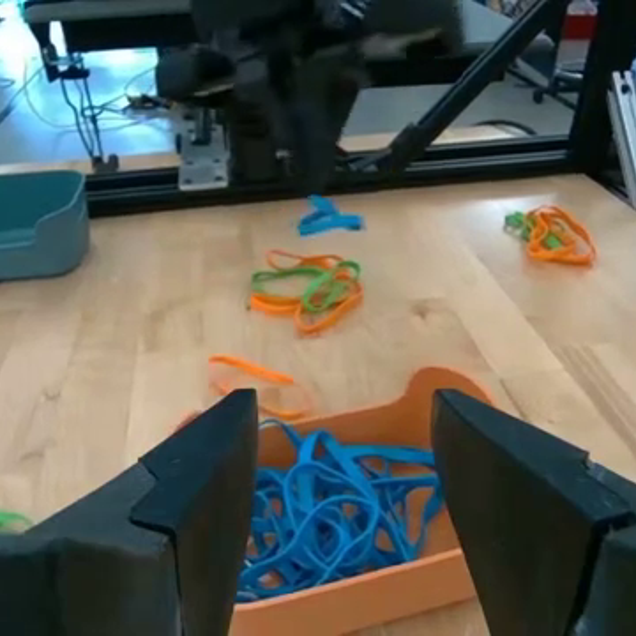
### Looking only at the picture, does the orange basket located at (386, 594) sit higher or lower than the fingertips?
In the picture, the orange basket located at (386, 594) appears lower than the fingertips.

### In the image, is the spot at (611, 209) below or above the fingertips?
In the image, the spot at (611, 209) is above the fingertips.

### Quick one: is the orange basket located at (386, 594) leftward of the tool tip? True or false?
false

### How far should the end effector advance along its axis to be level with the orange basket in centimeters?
Around 6.6 centimeters forward.

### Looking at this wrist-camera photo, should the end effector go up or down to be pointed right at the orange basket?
Looks like down.

